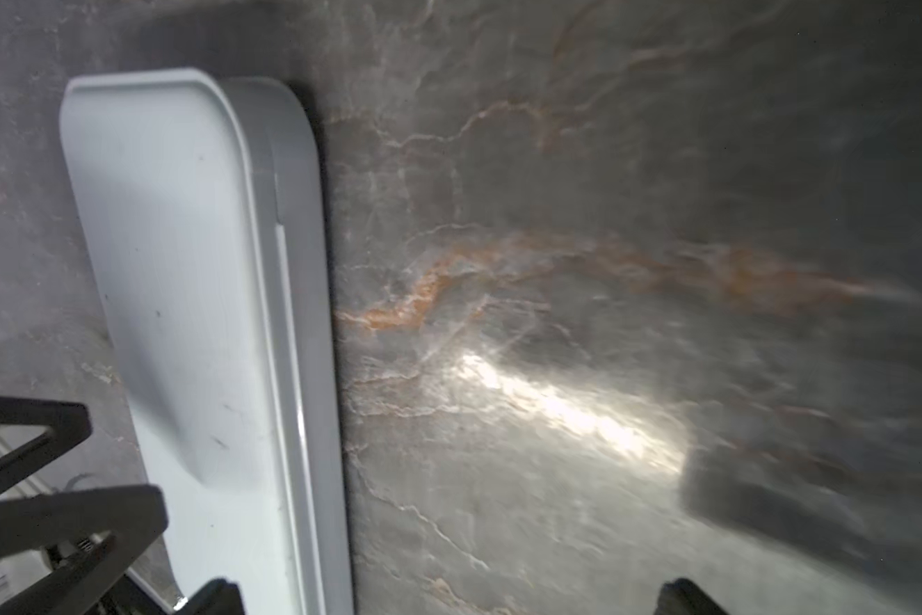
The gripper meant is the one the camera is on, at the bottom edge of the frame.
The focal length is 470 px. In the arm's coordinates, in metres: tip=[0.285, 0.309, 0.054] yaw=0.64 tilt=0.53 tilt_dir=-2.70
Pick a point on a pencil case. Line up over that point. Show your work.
Pencil case: pixel (206, 300)
Where the gripper would land: (522, 492)
Gap right in the image ≈ -0.083 m
Gap up in the image ≈ 0.047 m
Image right, in the arm's axes = (cos(yaw), sin(yaw)) = (cos(0.64), sin(0.64)) = (0.802, 0.597)
Image up, in the arm's axes = (-sin(yaw), cos(yaw)) = (-0.597, 0.802)
Move = gap right × image right + gap up × image up = -0.083 × (0.802, 0.597) + 0.047 × (-0.597, 0.802) = (-0.095, -0.012) m
Target = tip + move = (0.285, 0.309) + (-0.095, -0.012) = (0.190, 0.297) m
Distance to move = √((-0.095)² + (-0.012)²) = 0.096 m
Lined up already (within 0.02 m)? 0.096 ≥ 0.02, so no
